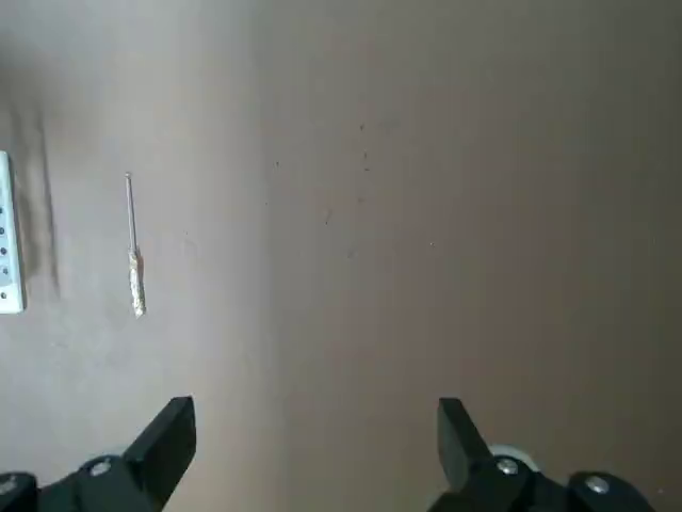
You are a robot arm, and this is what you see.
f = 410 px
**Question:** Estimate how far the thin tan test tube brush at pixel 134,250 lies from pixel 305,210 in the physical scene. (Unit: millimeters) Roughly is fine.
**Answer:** 240

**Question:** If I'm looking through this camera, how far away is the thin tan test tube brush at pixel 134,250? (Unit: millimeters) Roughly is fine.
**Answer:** 563

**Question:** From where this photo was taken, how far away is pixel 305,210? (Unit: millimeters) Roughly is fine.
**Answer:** 560

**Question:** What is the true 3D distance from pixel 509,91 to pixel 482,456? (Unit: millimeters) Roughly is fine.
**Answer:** 550

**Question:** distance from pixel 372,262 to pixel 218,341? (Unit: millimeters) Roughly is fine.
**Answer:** 242

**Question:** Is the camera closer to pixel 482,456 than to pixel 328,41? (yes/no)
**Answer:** Yes.

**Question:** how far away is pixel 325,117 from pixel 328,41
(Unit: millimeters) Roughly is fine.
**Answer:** 98

